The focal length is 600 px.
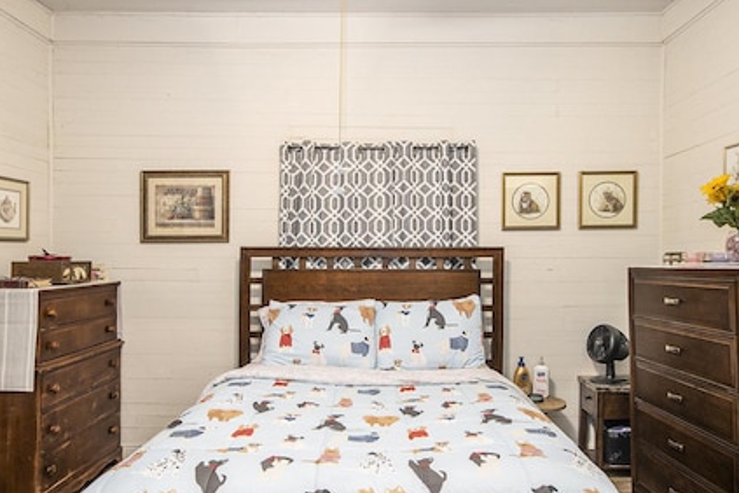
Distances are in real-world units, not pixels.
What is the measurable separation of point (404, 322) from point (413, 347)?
17 cm

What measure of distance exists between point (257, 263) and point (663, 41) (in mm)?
3099

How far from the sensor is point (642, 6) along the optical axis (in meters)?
4.00

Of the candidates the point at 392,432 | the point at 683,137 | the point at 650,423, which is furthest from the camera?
the point at 683,137

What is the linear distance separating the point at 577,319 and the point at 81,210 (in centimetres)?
344

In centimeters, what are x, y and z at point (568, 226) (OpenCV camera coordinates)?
(136, -13, 406)

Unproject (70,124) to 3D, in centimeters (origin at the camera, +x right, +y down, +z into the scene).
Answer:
(-200, -80, 414)

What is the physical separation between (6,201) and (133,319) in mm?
1029

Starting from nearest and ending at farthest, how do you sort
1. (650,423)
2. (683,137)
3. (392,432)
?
(392,432) → (650,423) → (683,137)

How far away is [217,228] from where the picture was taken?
4.06 metres

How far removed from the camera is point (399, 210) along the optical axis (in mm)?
3986

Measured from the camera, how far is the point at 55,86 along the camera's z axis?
4.16 meters

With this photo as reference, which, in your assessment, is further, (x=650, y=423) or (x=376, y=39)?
(x=376, y=39)

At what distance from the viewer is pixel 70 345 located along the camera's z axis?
338cm

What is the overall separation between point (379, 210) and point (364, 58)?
1.02 metres

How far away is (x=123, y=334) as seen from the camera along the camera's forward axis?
13.3 feet

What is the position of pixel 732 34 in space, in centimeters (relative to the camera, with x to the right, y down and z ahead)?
(202, -117, 338)

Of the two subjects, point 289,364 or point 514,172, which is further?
point 514,172

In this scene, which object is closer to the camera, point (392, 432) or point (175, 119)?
point (392, 432)

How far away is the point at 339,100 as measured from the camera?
4098mm

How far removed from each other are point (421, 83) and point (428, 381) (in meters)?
2.08

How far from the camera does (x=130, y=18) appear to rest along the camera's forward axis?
4.16m

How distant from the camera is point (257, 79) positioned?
4118 mm
